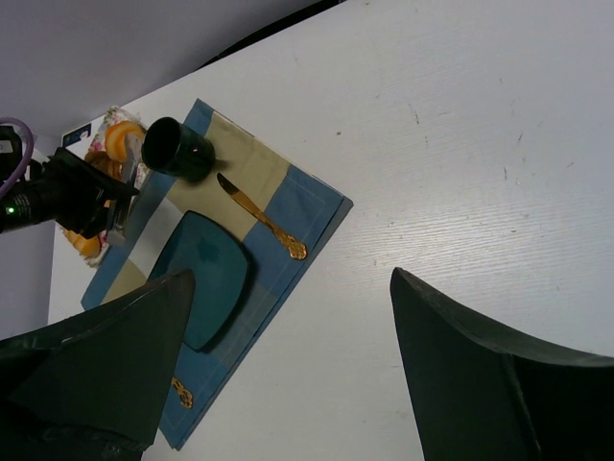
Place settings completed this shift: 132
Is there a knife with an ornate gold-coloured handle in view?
Yes, a gold-coloured knife with an ornate handle is in view.
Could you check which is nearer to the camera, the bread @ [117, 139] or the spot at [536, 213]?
spot at [536, 213]
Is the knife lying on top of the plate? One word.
No
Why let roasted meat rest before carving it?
Resting helps the meat hold onto its juices when it's cut.
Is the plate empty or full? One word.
Empty
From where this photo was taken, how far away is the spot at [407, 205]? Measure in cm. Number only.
48.0
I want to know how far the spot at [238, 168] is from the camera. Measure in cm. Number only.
61.8
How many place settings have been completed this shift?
132 place settings
